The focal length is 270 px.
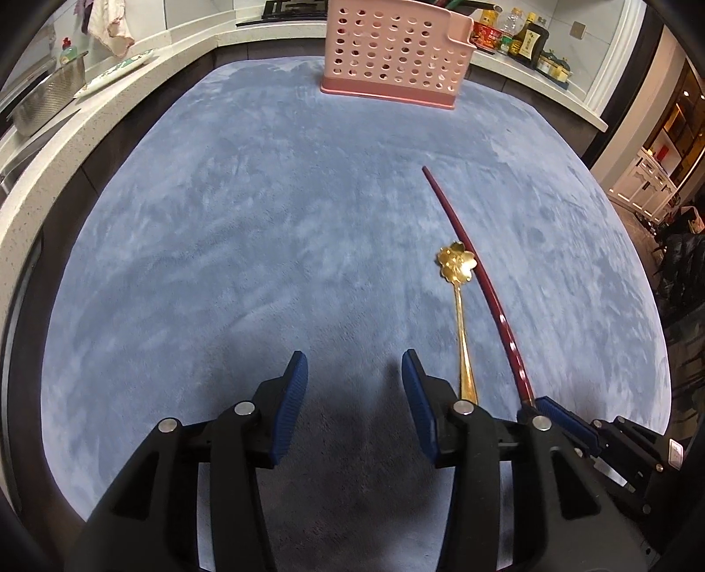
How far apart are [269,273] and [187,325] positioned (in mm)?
59

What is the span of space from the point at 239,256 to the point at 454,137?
9.98 inches

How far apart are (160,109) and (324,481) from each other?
54.7 centimetres

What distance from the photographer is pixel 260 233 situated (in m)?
0.167

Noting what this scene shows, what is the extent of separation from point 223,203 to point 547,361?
0.257 m

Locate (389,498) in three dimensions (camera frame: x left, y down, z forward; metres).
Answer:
(-0.018, 0.108, 0.105)

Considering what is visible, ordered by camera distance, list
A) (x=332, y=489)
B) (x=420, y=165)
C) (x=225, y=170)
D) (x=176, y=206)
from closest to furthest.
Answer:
(x=332, y=489), (x=176, y=206), (x=225, y=170), (x=420, y=165)

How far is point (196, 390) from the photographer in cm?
11.9

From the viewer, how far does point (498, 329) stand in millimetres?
154

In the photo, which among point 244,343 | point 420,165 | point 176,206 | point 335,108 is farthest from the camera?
point 335,108

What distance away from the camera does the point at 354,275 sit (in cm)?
16.1

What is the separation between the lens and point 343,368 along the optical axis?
135 mm

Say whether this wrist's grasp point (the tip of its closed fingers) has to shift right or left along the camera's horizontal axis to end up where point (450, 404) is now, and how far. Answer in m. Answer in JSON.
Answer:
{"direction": "right", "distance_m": 0.032}

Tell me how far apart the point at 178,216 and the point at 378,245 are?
150 mm

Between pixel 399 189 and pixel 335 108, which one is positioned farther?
pixel 335 108

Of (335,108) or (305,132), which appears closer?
(305,132)

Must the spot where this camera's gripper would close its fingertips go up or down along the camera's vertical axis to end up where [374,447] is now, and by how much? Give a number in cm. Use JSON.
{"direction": "down", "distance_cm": 4.6}

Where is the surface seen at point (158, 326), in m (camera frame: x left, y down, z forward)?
(0.117, 0.025, 0.131)

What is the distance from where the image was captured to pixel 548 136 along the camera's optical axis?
0.336m

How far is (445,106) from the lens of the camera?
293mm

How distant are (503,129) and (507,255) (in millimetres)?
252

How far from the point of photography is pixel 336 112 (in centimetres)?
25.3

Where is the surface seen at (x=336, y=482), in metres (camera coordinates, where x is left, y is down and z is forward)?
(0.008, 0.097, 0.108)

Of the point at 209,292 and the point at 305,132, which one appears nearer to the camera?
the point at 209,292

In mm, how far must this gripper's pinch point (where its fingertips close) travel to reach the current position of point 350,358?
8

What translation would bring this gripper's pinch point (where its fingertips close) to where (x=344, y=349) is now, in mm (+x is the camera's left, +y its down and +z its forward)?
(4, -1, 9)

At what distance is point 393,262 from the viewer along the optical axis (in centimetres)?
16.8
